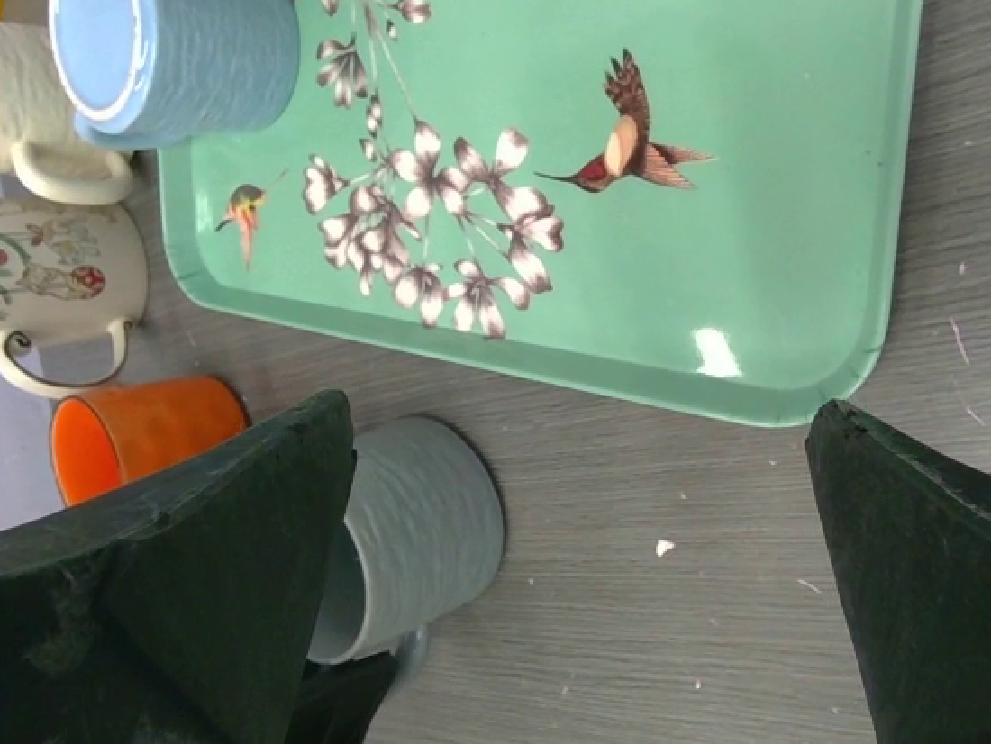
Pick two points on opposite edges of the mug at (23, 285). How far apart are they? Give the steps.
Physical span ≈ 12.3 cm
Endpoints: (23, 199), (23, 390)
Span in pixels = 390 - 199 = 191 px
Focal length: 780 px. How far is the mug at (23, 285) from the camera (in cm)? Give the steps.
Distance = focal length · physical span / span in pixels = 780 · 12.3 / 191 = 50.2 cm
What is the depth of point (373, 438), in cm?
38.1
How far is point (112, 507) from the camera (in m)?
0.090
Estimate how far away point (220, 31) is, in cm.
38.2
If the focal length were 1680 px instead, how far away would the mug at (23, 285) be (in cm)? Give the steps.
Distance = focal length · physical span / span in pixels = 1680 · 12.3 / 191 = 108.2 cm
